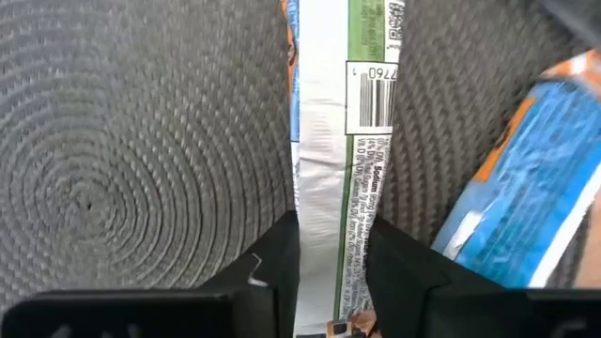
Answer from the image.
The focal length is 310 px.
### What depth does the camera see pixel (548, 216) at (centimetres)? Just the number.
8.5

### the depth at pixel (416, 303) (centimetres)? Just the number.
6.3

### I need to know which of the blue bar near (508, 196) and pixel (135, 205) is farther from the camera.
pixel (135, 205)

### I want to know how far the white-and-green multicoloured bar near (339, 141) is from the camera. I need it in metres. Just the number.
0.083

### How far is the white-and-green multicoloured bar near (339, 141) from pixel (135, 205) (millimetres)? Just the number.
82

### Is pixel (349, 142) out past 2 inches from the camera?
Yes

